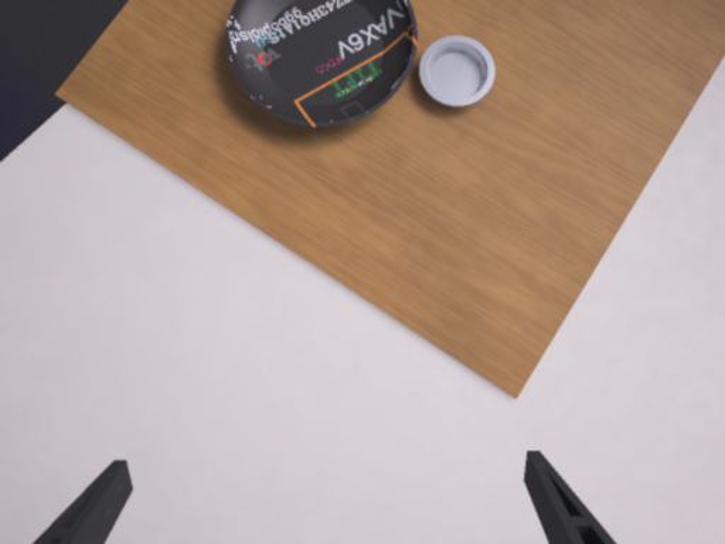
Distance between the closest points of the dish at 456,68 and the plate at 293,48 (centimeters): 0.7 centimeters
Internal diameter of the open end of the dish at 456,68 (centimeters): 4.4 centimeters
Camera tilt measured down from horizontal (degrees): 82 degrees
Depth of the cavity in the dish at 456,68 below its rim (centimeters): 0.8 centimeters
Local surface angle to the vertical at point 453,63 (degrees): 90 degrees
